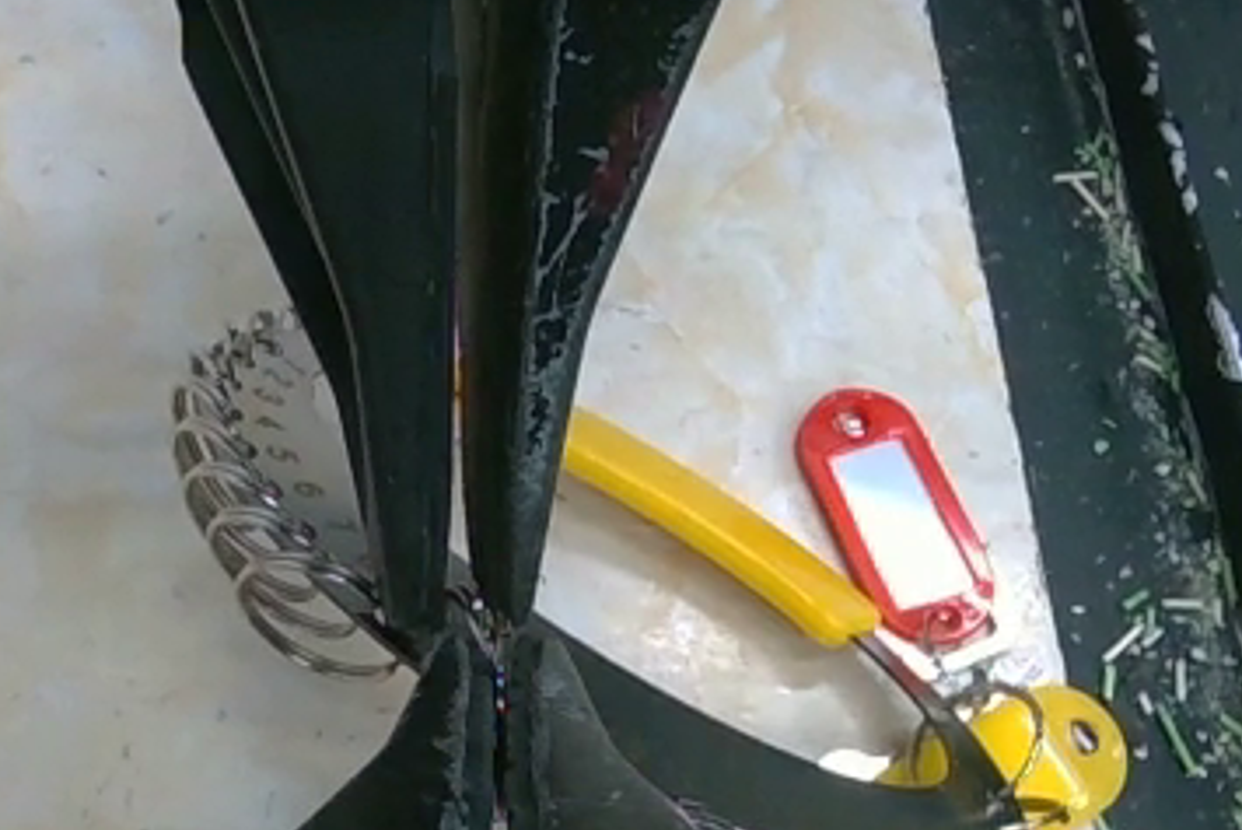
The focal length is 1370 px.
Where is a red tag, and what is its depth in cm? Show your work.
Location: (914, 551)
Edges: (829, 394), (961, 641)
Size in pixels = sqrt((961 - 829)^2 + (641 - 394)^2) = 280 px
Physical size: about 4.9 cm
Depth = focal length * physical size / size in pixels = 1370 * 4.9 / 280 = 24.0 cm
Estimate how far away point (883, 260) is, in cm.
25.9
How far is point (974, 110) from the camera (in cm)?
29.4
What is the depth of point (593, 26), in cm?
11.1
